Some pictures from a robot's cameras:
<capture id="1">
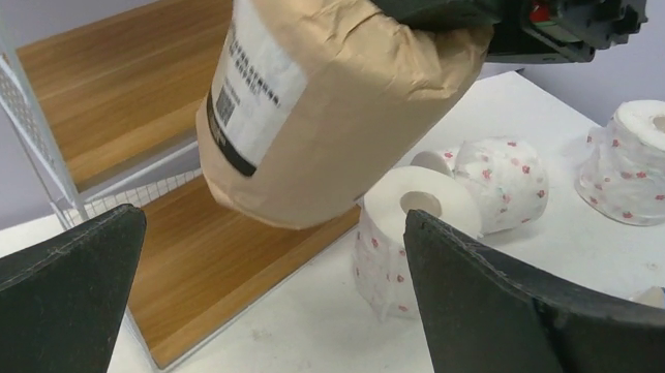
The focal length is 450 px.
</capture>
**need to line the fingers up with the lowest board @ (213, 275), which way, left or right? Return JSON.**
{"estimate": "left"}

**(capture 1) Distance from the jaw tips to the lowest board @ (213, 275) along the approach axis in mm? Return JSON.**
{"estimate_mm": 134}

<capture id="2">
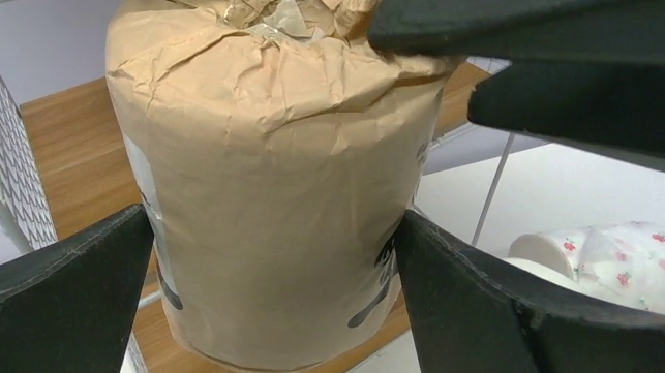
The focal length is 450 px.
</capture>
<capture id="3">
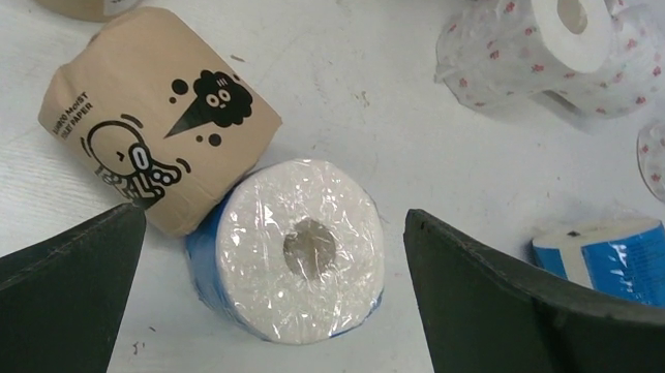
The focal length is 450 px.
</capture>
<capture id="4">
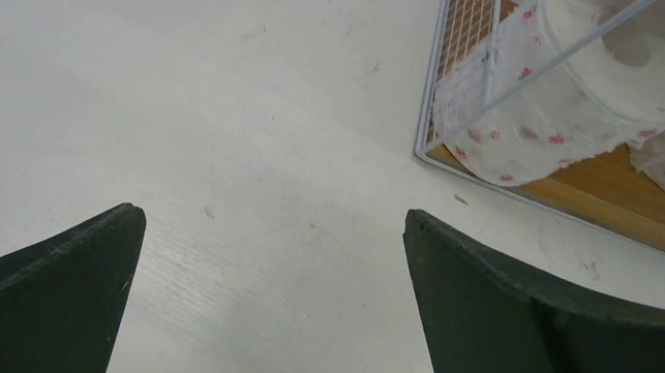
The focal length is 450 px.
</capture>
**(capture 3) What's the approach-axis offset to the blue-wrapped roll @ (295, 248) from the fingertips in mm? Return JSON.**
{"estimate_mm": 47}

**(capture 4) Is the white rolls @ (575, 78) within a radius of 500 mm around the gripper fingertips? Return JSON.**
{"estimate": true}

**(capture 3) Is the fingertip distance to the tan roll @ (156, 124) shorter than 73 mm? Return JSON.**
{"estimate": false}

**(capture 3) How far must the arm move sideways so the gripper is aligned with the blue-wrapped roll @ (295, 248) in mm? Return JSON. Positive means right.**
{"right_mm": 10}

